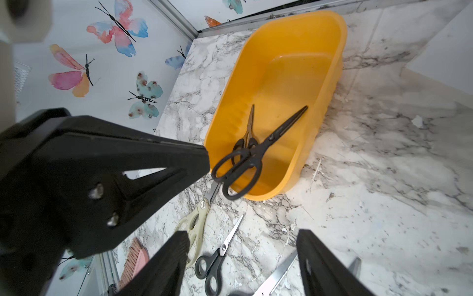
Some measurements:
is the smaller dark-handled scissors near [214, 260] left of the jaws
Yes
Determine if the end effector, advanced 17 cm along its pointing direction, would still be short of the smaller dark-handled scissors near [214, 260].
No
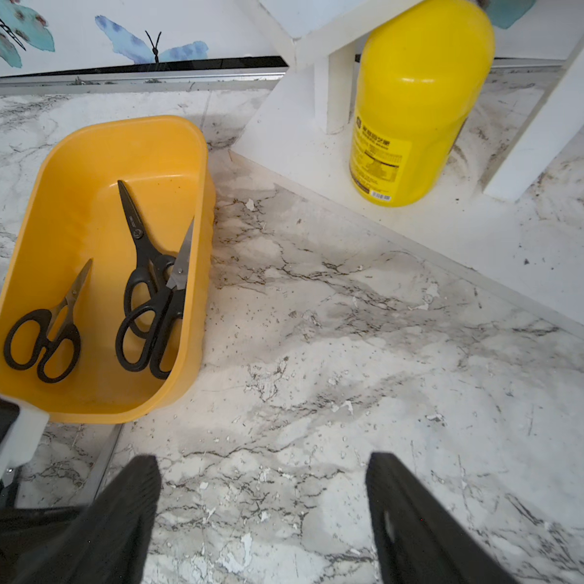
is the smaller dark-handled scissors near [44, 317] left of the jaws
Yes
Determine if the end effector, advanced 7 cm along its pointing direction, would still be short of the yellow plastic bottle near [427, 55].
Yes
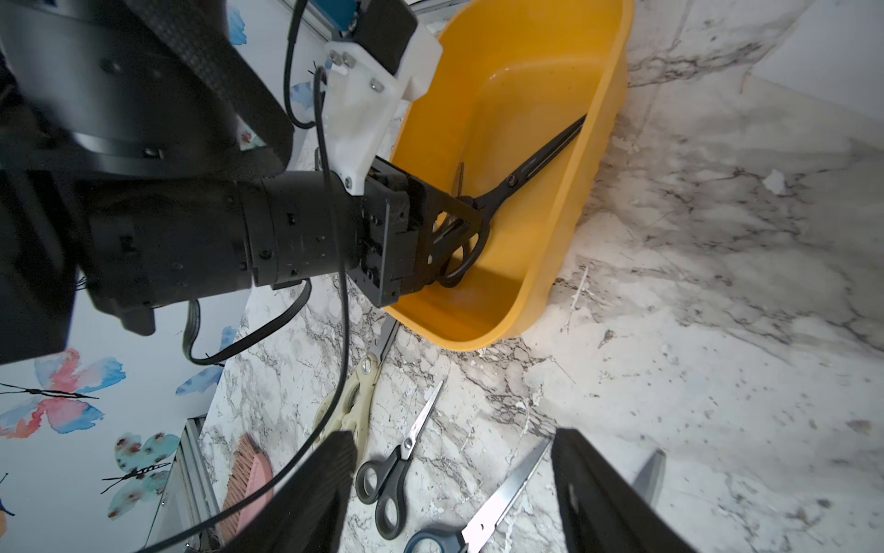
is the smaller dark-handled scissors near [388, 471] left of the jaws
Yes
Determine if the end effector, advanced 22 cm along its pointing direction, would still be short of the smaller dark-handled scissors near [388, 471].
No
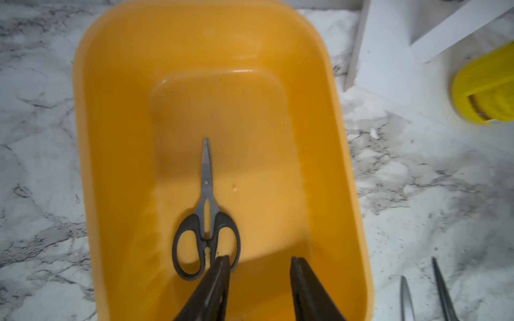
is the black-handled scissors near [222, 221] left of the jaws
Yes
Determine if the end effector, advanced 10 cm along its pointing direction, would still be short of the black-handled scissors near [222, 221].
No
